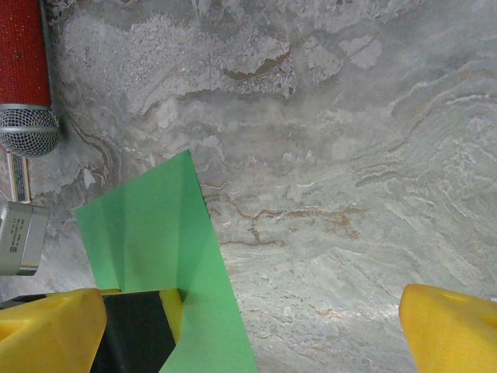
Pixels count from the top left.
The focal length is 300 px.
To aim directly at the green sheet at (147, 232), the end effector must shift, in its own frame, down.
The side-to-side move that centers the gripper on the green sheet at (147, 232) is 0.08 m left.
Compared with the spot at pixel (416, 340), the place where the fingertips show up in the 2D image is higher.
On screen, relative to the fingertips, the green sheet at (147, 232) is higher.
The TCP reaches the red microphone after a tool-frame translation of 0.19 m left, 0.00 m up and 0.19 m forward.
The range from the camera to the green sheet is 0.23 m.
